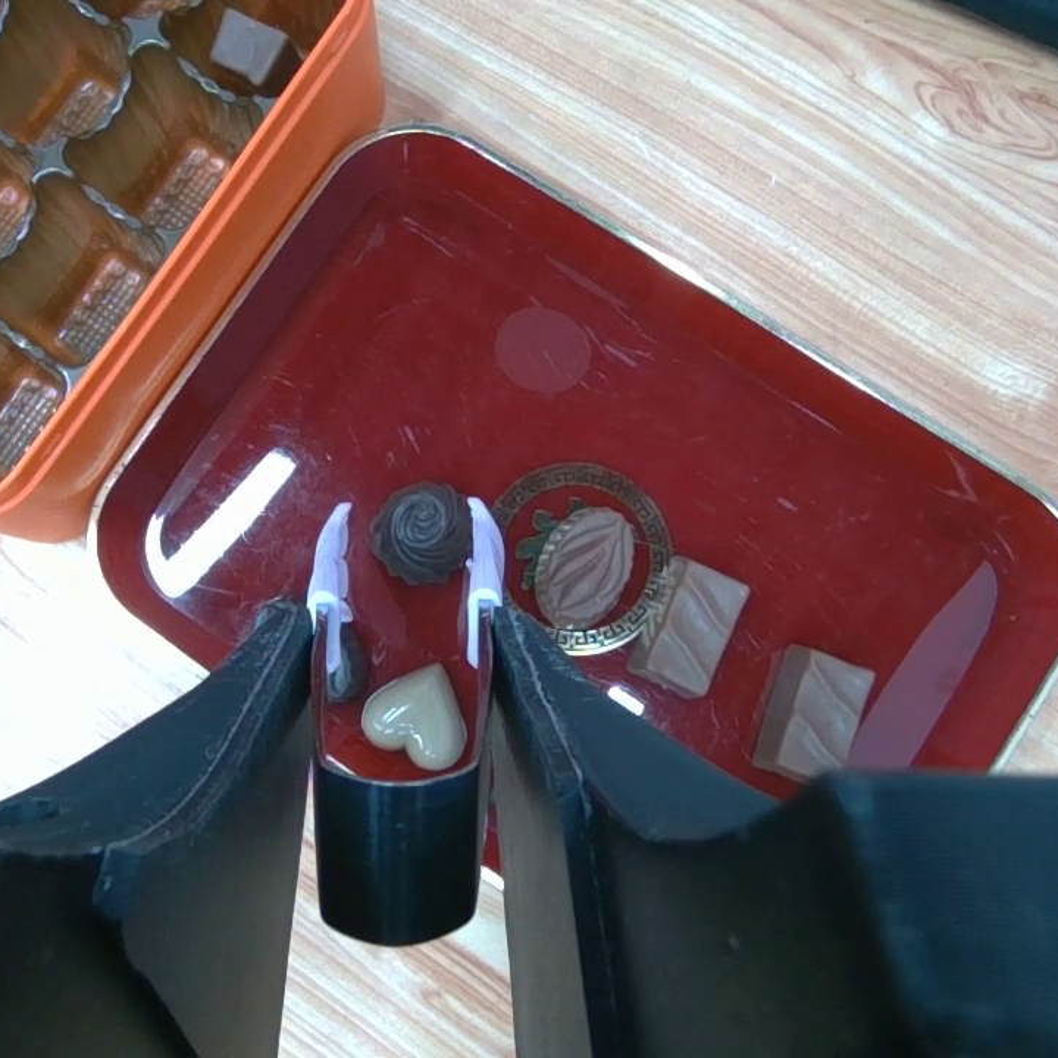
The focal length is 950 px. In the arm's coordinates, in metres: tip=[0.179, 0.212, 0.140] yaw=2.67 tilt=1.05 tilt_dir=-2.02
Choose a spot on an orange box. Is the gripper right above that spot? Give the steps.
Orange box: pixel (328, 108)
Spot straight below the gripper: (419, 656)
Offset right in the image ≈ -0.021 m
Offset up in the image ≈ 0.143 m
Image right, in the arm's axes = (cos(yaw), sin(yaw)) = (cos(2.67), sin(2.67)) = (-0.891, 0.454)
Image up, in the arm's axes = (-sin(yaw), cos(yaw)) = (-0.454, -0.891)
Move = offset right × image right + offset up × image up = -0.021 × (-0.891, 0.454) + 0.143 × (-0.454, -0.891) = (-0.046, -0.137) m
Goal = tip + move = (0.179, 0.212) + (-0.046, -0.137) = (0.133, 0.075) m
Length of the move = √((-0.046)² + (-0.137)²) = 0.145 m
Lined up (within 0.02 m)? 0.145 ≥ 0.02, so no
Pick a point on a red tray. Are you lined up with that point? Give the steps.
Red tray: pixel (459, 343)
Spot straight below the gripper: (419, 656)
Offset right in the image ≈ 0.014 m
Offset up in the image ≈ 0.092 m
Image right, in the arm's axes = (cos(yaw), sin(yaw)) = (cos(2.67), sin(2.67)) = (-0.891, 0.454)
Image up, in the arm's axes = (-sin(yaw), cos(yaw)) = (-0.454, -0.891)
Move = offset right × image right + offset up × image up = 0.014 × (-0.891, 0.454) + 0.092 × (-0.454, -0.891) = (-0.054, -0.076) m
Goal = tip + move = (0.179, 0.212) + (-0.054, -0.076) = (0.125, 0.136) m
Length of the move = √((-0.054)² + (-0.076)²) = 0.093 m
Lined up (within 0.02 m)? 0.093 ≥ 0.02, so no
